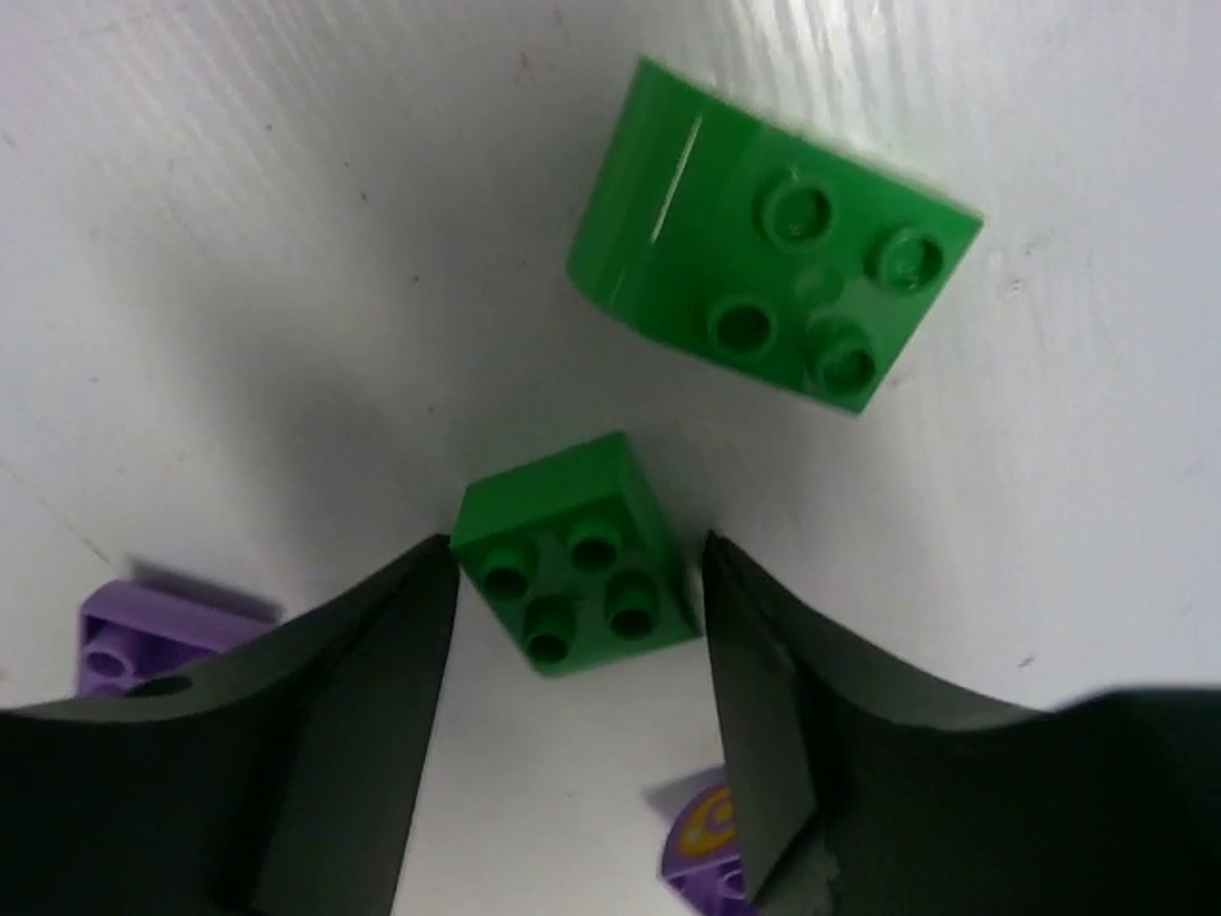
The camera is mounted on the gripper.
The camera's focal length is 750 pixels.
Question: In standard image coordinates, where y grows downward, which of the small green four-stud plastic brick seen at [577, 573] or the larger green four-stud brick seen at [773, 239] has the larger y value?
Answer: the small green four-stud plastic brick

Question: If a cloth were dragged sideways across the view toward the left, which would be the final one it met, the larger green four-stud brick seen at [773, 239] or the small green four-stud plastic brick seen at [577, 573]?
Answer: the small green four-stud plastic brick

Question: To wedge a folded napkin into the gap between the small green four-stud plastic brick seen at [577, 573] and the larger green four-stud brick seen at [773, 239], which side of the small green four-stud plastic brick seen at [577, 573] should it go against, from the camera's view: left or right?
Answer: right

